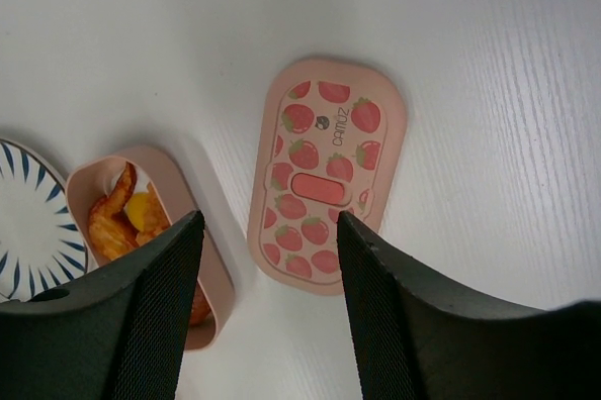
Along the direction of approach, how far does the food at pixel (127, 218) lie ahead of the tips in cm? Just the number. 11.4
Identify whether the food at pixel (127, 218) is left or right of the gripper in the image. left
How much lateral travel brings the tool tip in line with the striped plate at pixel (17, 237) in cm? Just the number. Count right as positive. -28.6
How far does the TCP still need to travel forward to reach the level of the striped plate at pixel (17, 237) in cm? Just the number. 13.6
